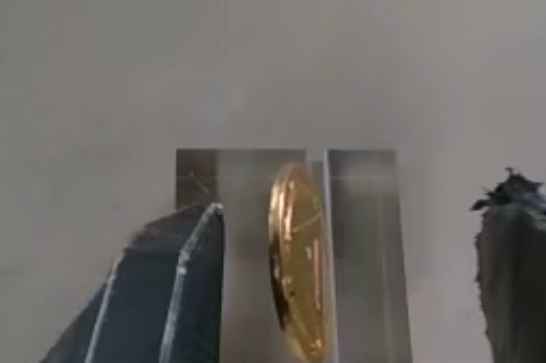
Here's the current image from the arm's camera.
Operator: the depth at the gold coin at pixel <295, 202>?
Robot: 0.129 meters.
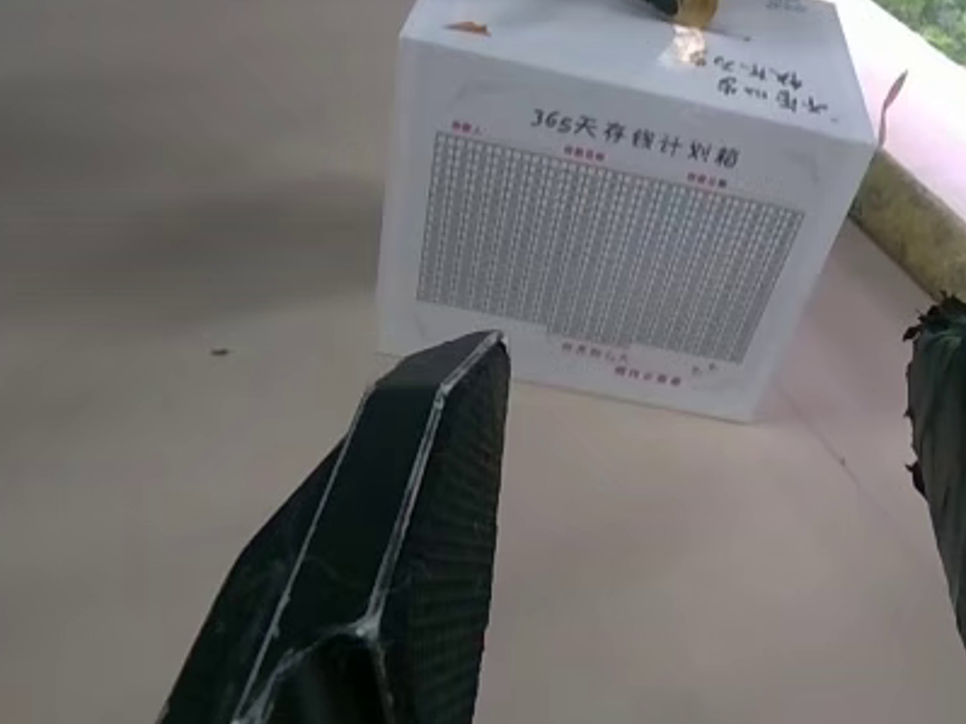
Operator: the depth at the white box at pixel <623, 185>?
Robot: 0.384 meters.
